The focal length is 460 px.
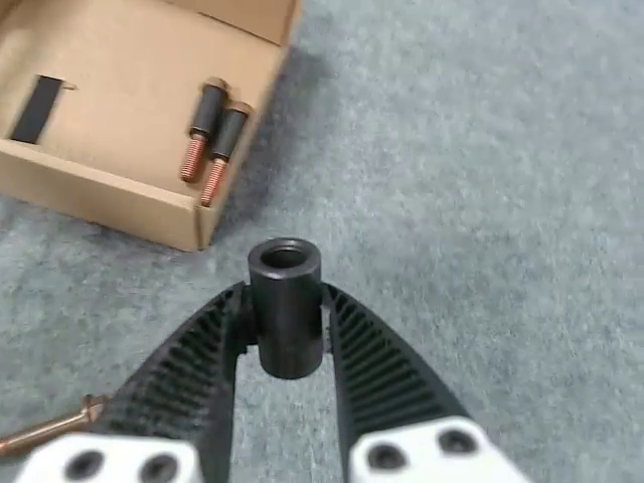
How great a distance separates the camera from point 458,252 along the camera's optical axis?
31.7 centimetres

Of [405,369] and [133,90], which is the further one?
[133,90]

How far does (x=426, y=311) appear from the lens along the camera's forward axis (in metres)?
0.30

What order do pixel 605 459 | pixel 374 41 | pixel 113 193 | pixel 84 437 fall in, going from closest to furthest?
pixel 84 437 → pixel 113 193 → pixel 605 459 → pixel 374 41

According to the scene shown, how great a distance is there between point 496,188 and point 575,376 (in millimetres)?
140

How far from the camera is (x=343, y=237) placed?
300 millimetres

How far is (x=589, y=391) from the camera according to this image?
12.08 inches

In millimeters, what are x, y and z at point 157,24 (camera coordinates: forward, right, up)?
(318, -109, 146)

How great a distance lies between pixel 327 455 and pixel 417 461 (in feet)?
0.64

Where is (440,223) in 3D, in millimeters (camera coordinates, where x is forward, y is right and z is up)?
(321, 88, 8)

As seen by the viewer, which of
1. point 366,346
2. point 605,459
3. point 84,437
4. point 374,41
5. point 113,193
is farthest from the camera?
point 374,41

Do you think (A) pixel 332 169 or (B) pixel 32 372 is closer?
(B) pixel 32 372

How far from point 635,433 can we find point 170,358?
1.105 feet

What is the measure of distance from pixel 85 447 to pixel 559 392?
0.31m

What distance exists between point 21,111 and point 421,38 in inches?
11.47

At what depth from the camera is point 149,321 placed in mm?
256

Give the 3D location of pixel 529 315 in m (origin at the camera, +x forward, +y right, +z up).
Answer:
(0.315, 0.147, -0.055)

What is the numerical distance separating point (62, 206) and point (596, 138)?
39.7cm

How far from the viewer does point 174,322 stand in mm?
259

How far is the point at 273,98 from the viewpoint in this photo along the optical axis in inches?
13.00

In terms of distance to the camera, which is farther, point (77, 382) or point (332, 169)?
point (332, 169)

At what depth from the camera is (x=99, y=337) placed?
9.79 inches

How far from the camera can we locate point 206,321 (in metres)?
0.11
